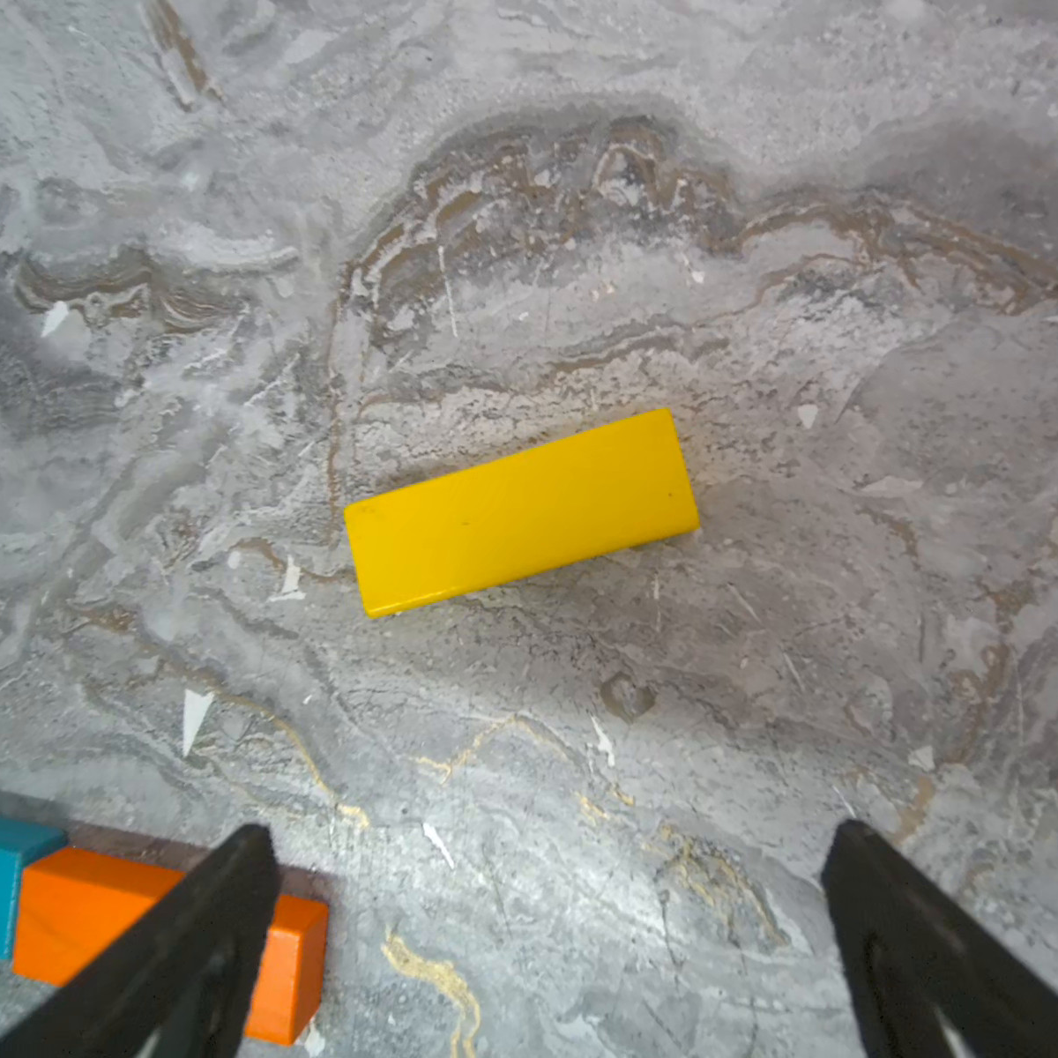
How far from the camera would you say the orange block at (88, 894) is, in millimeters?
Approx. 169 millimeters
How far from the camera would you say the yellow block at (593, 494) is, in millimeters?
Approx. 152 millimeters
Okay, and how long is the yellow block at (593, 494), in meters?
Approx. 0.091 meters
